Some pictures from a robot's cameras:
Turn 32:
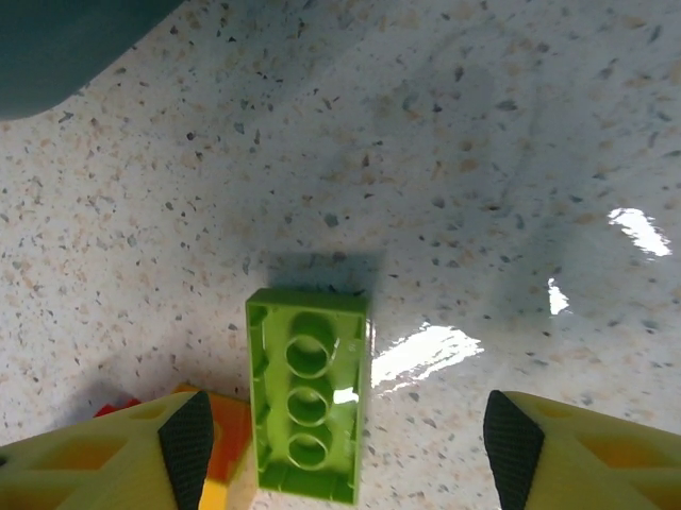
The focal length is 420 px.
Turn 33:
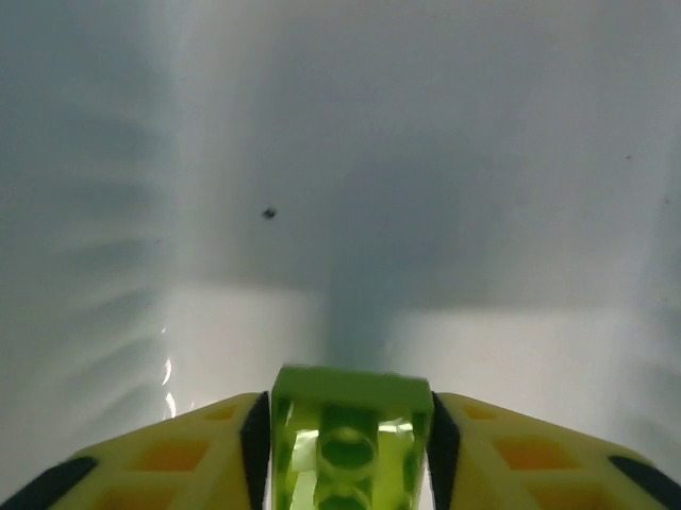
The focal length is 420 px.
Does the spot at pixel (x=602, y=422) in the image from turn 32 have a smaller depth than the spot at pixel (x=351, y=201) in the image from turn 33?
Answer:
yes
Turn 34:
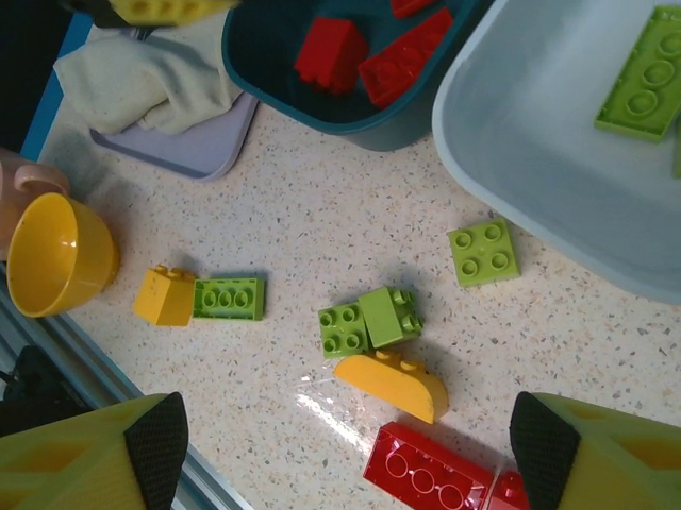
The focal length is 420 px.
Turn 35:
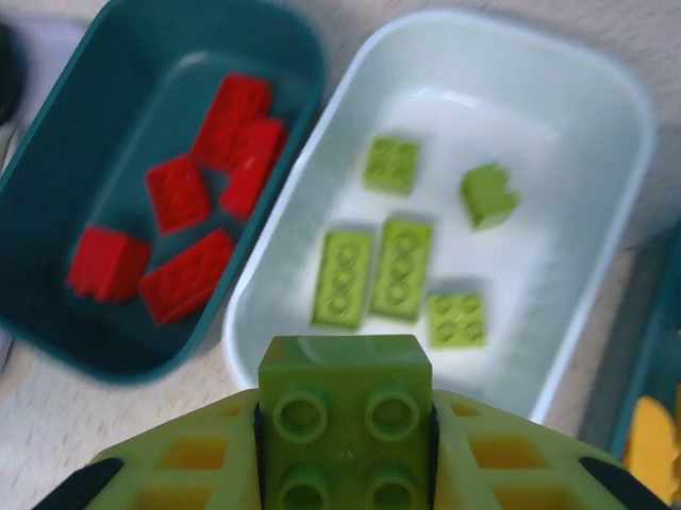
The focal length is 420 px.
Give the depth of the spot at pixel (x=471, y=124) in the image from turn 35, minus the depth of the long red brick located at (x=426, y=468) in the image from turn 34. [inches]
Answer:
2.3
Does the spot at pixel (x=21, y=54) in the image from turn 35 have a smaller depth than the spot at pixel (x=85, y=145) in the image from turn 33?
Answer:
no
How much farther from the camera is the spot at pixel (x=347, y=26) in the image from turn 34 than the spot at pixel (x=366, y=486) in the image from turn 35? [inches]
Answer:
7.8
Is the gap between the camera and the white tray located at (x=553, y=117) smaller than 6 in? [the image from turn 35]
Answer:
no
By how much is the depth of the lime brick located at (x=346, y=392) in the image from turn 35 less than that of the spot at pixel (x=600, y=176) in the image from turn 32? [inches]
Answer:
0.8
